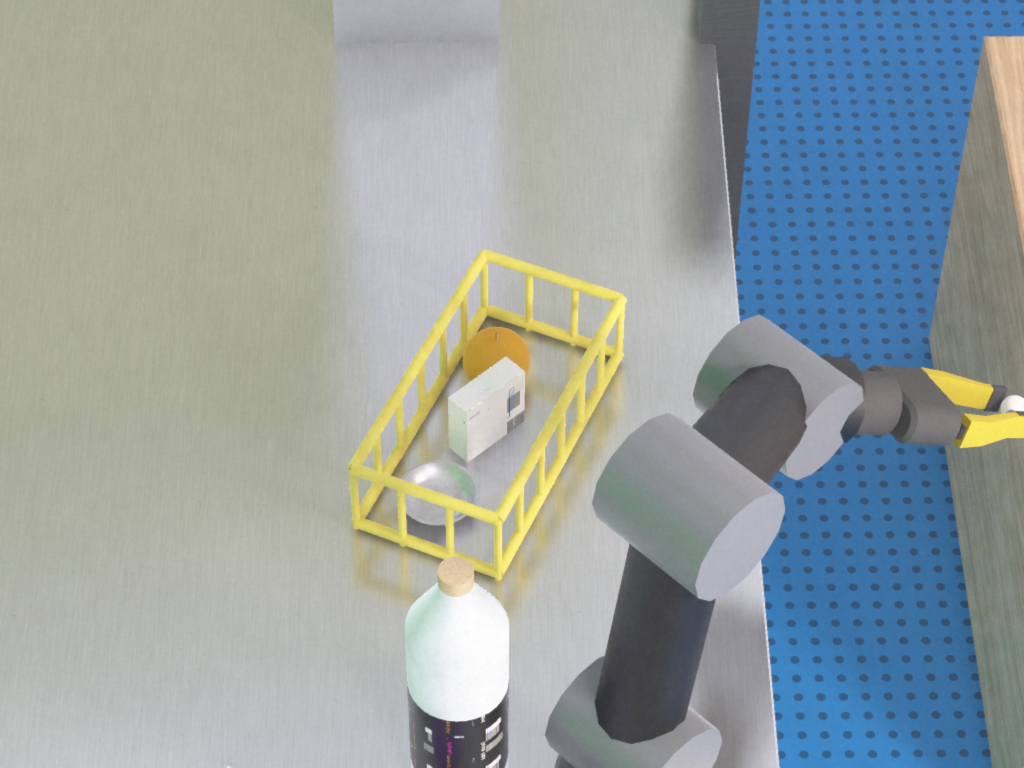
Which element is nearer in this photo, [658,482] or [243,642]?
[658,482]

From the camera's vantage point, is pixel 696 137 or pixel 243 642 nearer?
pixel 243 642

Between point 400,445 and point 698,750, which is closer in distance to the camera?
point 698,750

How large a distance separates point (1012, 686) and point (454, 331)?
92.8cm

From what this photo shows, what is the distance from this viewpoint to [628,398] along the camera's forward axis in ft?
9.101

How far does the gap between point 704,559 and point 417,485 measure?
1.664 feet

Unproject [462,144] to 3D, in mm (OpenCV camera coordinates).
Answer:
(-54, -264, 3010)

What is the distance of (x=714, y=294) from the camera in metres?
2.867

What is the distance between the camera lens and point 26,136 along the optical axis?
3.016m

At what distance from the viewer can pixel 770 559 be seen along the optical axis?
3.671 m

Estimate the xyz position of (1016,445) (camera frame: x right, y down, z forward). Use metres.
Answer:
(0.606, 0.074, 3.285)

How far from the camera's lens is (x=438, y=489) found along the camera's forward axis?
269.2 centimetres

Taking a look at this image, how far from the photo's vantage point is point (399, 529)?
2.633m

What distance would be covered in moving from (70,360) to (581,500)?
551 mm

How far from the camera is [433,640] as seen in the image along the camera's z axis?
227.3 centimetres

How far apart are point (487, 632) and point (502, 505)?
0.301 meters

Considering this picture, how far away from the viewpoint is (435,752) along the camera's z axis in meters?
2.382
